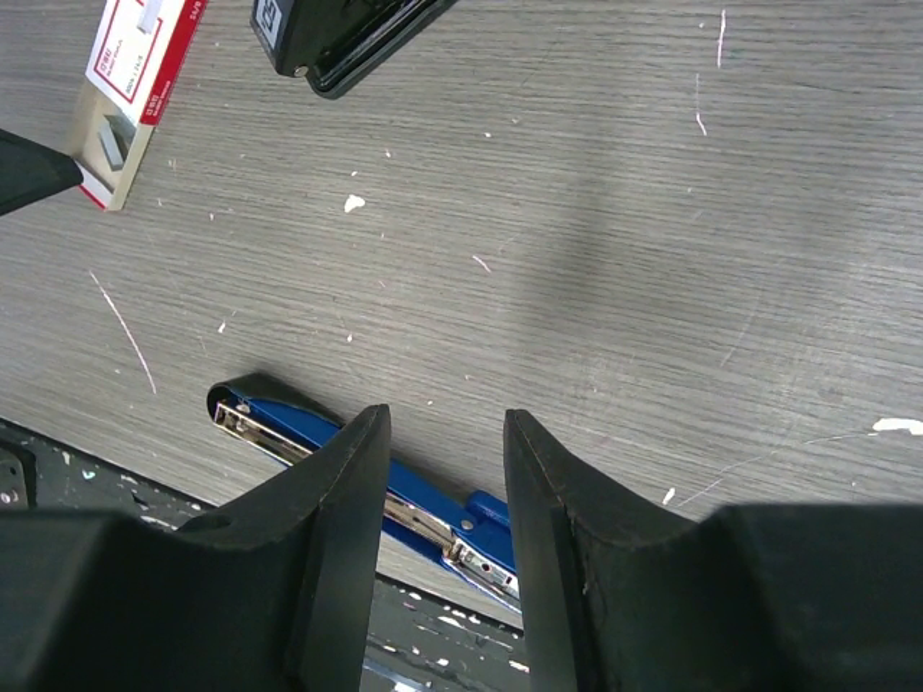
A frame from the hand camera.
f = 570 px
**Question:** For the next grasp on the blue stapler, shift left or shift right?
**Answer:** Left

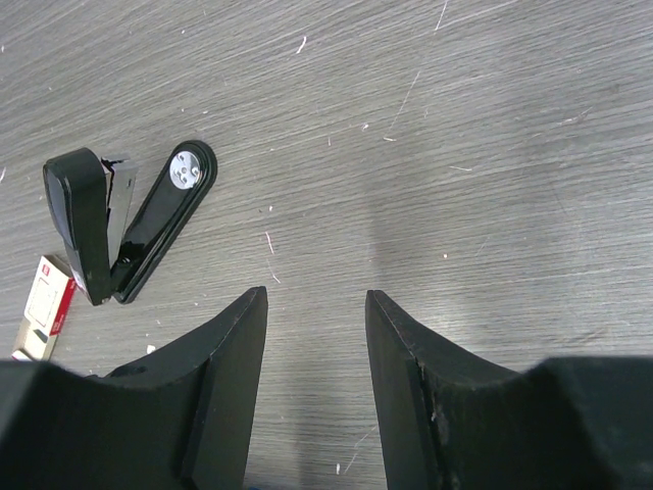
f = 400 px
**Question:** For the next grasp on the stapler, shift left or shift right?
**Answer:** Left

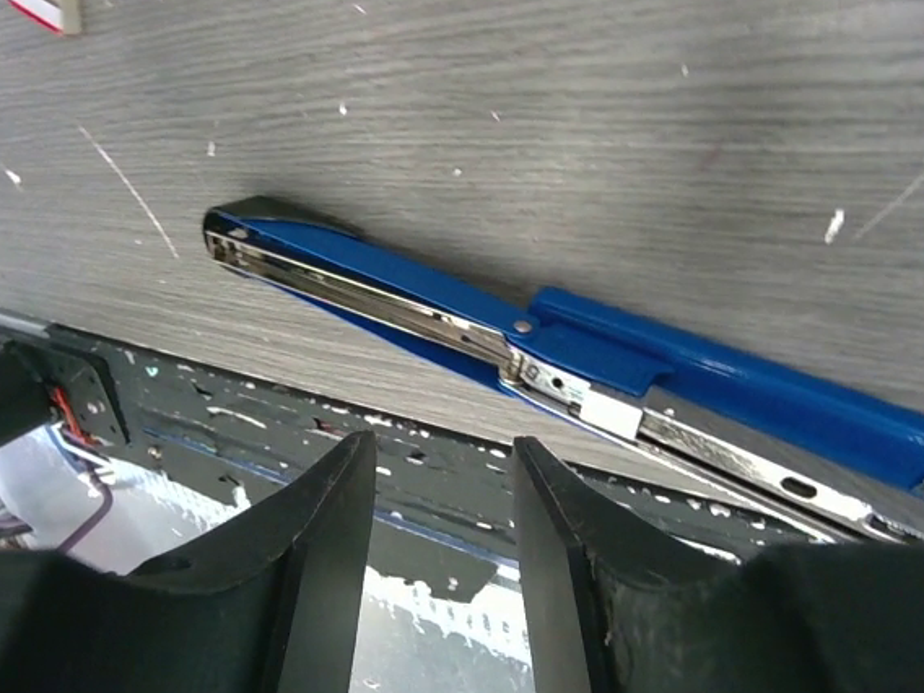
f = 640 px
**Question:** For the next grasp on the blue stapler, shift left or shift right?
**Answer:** Right

